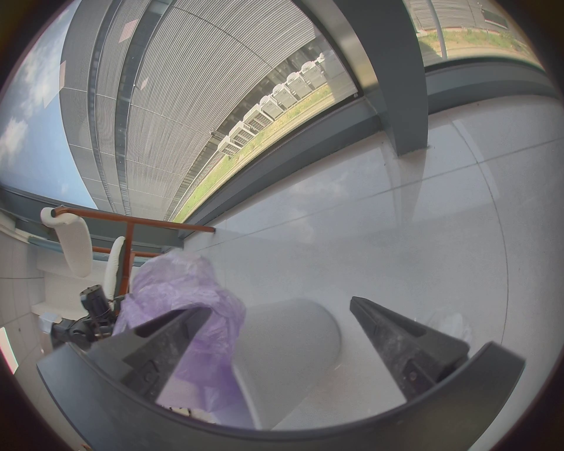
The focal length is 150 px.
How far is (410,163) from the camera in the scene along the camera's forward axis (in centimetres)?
22.0

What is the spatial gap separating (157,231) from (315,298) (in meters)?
1.244

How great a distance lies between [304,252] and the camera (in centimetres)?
35.6

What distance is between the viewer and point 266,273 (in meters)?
0.422

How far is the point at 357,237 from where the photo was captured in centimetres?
28.0

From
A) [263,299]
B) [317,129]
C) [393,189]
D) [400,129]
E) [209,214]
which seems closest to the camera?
[400,129]

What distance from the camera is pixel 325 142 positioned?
12.10 inches

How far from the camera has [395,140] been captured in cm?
20.2

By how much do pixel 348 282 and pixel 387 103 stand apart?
0.307 meters

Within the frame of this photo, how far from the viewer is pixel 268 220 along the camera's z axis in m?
0.457

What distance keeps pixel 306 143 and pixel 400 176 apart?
0.217 m

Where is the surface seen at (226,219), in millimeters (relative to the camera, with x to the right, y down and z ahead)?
(-238, -30, 652)

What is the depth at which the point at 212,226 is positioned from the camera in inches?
29.55

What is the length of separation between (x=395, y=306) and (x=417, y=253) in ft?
0.325

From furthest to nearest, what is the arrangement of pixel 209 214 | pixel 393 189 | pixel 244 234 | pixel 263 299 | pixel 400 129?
pixel 209 214
pixel 244 234
pixel 263 299
pixel 393 189
pixel 400 129

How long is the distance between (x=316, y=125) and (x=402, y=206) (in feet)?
0.857

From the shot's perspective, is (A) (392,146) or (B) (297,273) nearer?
(A) (392,146)

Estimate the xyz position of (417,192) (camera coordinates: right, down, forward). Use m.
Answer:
(0.244, -0.060, 0.212)

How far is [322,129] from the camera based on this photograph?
12.02 inches

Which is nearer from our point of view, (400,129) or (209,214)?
(400,129)

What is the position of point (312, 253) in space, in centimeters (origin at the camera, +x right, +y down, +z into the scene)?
(7.3, 6.3, 34.0)

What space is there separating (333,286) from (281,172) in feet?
1.044

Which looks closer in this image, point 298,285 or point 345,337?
point 345,337
